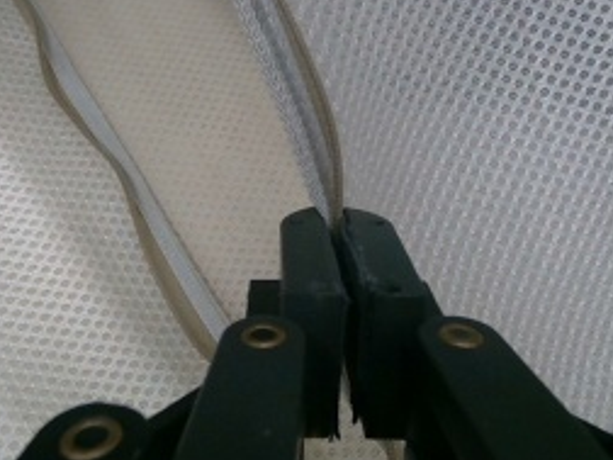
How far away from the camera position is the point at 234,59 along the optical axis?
0.212 metres

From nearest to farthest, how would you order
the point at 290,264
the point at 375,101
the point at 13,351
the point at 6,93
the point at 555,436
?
the point at 555,436
the point at 290,264
the point at 375,101
the point at 13,351
the point at 6,93

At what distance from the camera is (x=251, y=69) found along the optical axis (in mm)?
212

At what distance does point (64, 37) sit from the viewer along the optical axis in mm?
206

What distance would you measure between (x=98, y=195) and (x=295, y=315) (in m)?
0.135

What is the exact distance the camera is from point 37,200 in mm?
186

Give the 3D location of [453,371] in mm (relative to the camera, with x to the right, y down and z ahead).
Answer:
(18, 18, 67)

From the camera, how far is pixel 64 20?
0.207 m

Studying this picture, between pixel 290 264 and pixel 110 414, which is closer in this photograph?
pixel 110 414

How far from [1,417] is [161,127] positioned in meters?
0.113

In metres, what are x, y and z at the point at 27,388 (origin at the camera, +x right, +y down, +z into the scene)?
(-0.090, 0.051, 0.168)

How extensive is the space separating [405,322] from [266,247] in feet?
0.381

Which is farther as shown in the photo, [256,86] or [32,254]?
[256,86]

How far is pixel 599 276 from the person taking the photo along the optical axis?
167 mm

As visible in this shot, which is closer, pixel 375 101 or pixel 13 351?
pixel 375 101

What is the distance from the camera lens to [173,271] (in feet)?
0.607

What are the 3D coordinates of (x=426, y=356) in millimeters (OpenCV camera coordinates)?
(16, 17, 71)

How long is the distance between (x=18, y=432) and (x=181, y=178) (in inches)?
3.89

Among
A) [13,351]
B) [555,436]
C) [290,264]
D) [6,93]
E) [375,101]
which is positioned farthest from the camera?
[6,93]

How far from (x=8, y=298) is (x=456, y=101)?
0.157m

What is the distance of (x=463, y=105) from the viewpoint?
0.152m

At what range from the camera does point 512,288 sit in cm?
16.5
